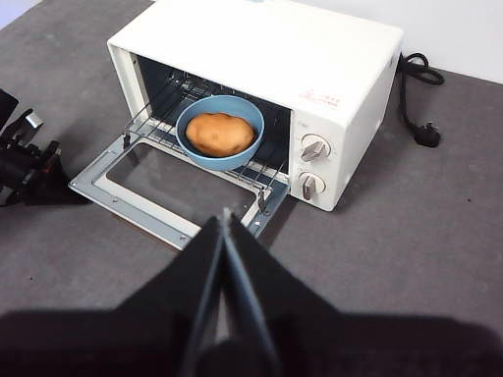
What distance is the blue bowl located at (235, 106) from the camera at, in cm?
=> 61.2 cm
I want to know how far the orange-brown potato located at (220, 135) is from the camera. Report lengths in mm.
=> 588 mm
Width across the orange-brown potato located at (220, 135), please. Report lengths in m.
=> 0.061 m
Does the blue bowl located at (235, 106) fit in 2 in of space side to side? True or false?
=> false
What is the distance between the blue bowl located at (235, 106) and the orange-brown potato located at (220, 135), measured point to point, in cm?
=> 5.2 cm
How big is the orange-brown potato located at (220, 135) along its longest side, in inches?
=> 3.7 in
